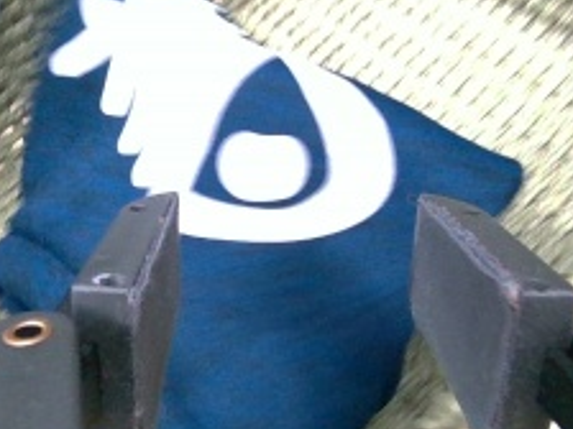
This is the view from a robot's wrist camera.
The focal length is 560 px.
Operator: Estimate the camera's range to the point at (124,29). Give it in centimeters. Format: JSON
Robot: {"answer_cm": 22.4}
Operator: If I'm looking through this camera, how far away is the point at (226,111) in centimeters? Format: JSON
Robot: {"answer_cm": 21.6}
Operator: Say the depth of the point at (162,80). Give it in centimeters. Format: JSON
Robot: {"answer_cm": 22.0}
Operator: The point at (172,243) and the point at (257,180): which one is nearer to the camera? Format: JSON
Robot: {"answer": "point at (172,243)"}
